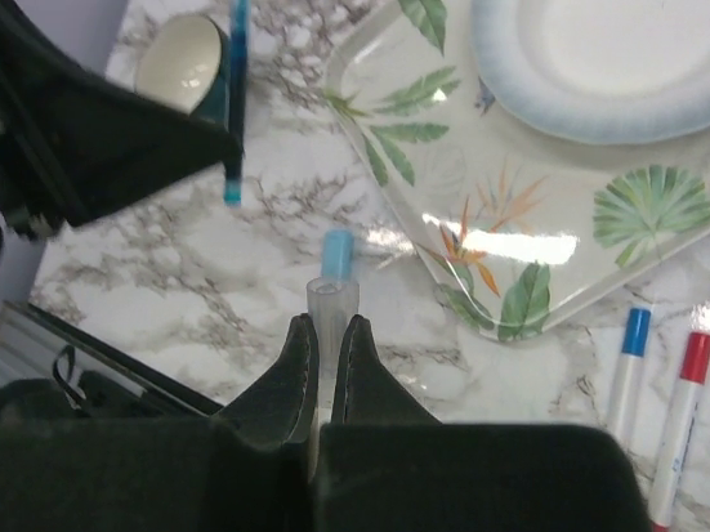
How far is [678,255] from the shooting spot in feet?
1.05

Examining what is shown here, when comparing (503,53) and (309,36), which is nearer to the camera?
(503,53)

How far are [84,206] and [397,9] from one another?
333 mm

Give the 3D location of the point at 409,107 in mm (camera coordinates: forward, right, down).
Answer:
(423, 45, -132)

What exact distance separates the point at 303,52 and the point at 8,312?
49.5cm

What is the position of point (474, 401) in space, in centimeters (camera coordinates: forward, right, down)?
(36.3, 8.6, 9.7)

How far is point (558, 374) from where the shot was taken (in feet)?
1.12

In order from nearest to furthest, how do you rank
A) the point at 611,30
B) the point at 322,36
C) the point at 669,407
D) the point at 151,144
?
the point at 151,144, the point at 669,407, the point at 611,30, the point at 322,36

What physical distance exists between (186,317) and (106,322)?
118mm

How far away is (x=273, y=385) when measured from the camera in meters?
0.09

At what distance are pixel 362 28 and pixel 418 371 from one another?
0.985 feet

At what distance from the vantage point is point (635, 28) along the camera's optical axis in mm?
338

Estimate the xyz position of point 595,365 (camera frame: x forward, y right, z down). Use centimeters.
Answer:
(33.1, 15.9, 6.5)

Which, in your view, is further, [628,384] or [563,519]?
[628,384]

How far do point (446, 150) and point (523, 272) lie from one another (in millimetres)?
115

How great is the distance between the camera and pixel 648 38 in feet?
1.09

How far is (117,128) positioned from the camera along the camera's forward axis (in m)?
0.22

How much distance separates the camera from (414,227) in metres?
0.40

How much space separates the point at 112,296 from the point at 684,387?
1.747ft

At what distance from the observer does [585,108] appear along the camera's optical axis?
32.0cm

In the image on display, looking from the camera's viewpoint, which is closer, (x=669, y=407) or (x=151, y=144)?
(x=151, y=144)

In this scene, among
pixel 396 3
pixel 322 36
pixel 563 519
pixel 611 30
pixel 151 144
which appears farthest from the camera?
pixel 322 36

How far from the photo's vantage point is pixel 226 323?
47.8 cm
